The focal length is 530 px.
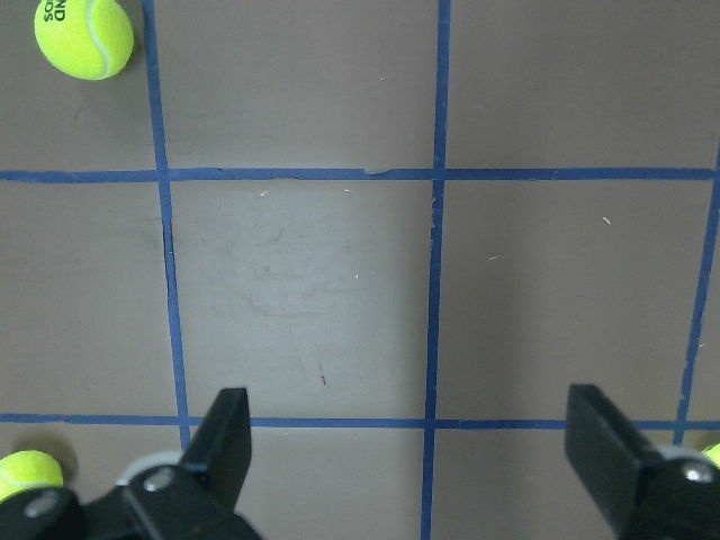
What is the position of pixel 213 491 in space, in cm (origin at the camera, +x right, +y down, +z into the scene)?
(-3.3, 4.7, 11.1)

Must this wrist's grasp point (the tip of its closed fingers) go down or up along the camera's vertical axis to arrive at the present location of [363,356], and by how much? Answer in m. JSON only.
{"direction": "down", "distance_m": 0.043}

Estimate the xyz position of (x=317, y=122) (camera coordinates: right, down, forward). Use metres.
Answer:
(-0.043, -0.122, 0.439)

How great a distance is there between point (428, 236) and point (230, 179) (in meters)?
0.178

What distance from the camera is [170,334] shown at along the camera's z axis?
48.7 centimetres

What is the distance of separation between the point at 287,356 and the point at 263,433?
8.5 cm

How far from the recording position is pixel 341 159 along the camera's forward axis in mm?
446

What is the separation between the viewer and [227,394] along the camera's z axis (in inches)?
5.42

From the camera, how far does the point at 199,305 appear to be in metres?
0.479

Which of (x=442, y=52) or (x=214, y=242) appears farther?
(x=214, y=242)

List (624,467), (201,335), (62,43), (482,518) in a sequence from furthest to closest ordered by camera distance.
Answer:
(482,518) > (201,335) > (62,43) > (624,467)

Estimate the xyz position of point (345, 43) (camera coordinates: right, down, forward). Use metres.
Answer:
(-0.019, -0.181, 0.424)

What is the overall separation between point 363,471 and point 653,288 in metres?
0.319

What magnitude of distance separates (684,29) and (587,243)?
18.4 cm

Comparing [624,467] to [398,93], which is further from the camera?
[398,93]

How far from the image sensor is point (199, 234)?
46.4 cm

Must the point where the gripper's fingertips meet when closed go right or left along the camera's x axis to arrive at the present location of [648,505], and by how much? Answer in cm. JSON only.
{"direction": "right", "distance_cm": 3.6}

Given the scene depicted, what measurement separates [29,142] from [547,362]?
49.5 centimetres

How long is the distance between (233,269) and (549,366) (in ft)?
0.991

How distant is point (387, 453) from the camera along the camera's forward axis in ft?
1.679

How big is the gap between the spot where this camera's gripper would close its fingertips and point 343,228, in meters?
0.311

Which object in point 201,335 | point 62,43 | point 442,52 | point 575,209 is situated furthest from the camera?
point 201,335

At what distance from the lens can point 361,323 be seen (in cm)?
48.0

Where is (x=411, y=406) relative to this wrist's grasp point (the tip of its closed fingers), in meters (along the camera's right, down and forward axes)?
(0.028, 0.093, 0.340)

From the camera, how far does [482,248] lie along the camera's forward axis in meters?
0.461

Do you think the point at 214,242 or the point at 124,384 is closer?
the point at 214,242

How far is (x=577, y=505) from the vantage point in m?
0.522
